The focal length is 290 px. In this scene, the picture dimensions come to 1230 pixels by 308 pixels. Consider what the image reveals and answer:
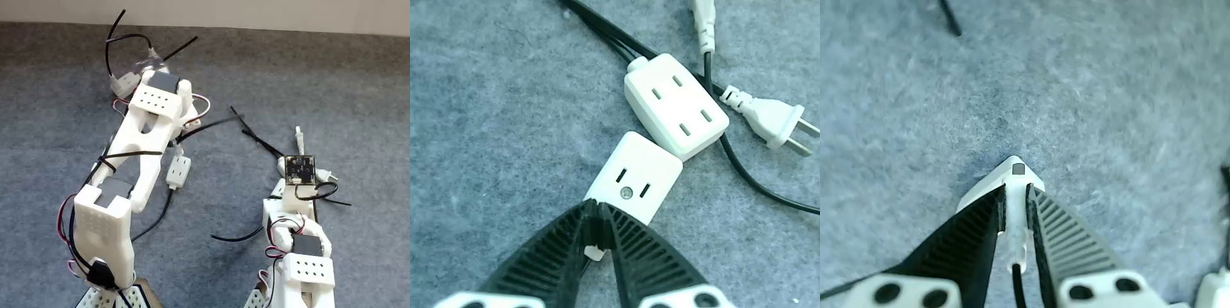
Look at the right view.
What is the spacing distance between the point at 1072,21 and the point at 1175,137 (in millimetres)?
92

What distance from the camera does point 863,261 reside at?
0.651 ft

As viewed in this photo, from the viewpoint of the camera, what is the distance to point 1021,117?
0.164 metres

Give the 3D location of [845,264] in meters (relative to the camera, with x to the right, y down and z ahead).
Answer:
(-0.123, 0.076, 0.199)

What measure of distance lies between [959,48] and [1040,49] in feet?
0.138

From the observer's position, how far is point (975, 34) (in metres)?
0.147

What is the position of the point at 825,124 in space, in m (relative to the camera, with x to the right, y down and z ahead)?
(-0.110, -0.016, 0.161)

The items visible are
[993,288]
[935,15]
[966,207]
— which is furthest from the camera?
[993,288]

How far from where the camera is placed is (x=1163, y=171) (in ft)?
0.598

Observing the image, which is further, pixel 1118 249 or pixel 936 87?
pixel 1118 249

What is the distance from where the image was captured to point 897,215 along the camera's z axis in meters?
0.185

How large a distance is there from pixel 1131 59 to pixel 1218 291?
0.176 m

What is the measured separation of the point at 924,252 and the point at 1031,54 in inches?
4.31

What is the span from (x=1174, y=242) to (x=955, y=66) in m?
0.185

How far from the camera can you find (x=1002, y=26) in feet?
0.480

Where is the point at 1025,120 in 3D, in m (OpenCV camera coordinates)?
(0.000, -0.019, 0.165)

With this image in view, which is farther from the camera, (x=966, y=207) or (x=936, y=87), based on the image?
(x=936, y=87)

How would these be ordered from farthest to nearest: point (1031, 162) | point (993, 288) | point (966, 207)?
1. point (993, 288)
2. point (1031, 162)
3. point (966, 207)

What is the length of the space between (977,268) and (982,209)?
0.106ft

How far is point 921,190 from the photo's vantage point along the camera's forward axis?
179mm

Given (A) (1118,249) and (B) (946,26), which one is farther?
(A) (1118,249)

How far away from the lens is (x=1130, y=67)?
6.17 inches

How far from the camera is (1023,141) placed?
6.69 inches
